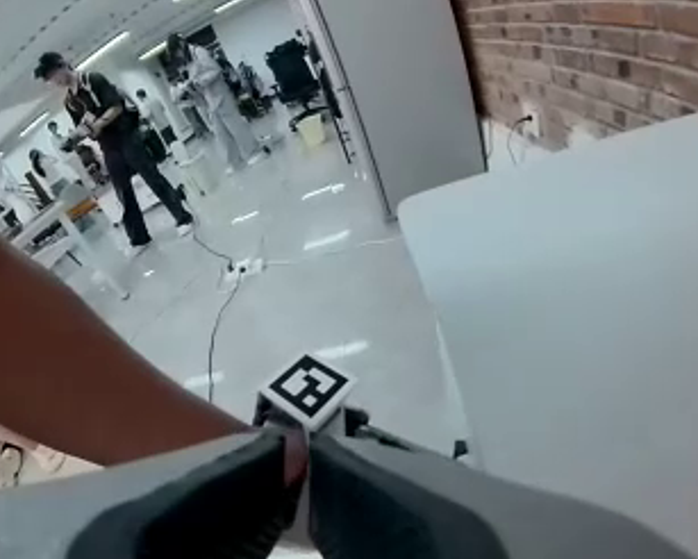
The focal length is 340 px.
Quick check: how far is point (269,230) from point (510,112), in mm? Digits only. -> 1452
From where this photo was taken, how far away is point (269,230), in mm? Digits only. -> 2067
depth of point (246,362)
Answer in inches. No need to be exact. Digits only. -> 50
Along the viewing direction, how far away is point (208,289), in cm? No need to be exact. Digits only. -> 176
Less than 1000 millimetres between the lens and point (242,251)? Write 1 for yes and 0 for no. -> 0
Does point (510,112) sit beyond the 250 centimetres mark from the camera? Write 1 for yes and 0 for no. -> 0
